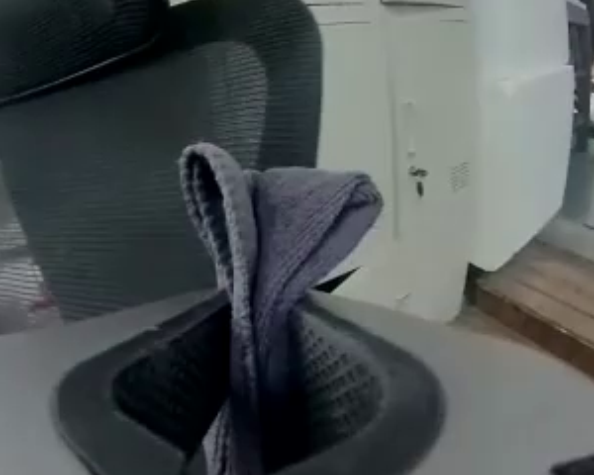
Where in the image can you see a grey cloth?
(262, 242)

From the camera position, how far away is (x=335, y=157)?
47.5 centimetres

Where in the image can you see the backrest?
[141,155]

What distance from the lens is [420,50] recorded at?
0.482m

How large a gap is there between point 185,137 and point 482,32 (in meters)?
0.760

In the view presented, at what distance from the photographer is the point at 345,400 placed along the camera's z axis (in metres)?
0.086

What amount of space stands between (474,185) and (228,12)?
0.723m

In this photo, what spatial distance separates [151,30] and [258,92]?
83 mm

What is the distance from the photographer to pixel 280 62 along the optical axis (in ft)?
0.559

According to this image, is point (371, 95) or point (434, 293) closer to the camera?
point (371, 95)

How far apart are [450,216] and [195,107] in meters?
0.664

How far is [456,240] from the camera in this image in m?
0.739

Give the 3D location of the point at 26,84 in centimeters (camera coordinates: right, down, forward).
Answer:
(-22.7, -11.3, 17.0)

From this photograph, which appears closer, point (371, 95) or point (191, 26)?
point (191, 26)

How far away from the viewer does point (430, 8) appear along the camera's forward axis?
1.509 feet

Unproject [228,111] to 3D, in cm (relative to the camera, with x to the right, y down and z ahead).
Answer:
(-4.5, -8.1, 18.2)

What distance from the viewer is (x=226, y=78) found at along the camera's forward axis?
0.579ft

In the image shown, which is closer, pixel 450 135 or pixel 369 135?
pixel 369 135

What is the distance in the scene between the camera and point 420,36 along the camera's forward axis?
471 mm
